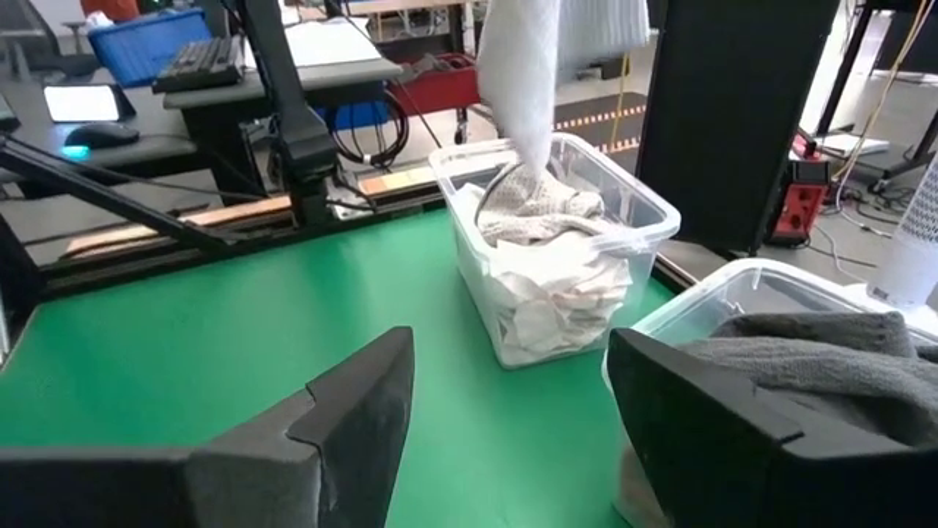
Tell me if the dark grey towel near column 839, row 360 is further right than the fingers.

yep

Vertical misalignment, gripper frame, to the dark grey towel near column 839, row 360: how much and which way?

down 0.077 meters

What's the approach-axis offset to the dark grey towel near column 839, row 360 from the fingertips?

0.117 meters

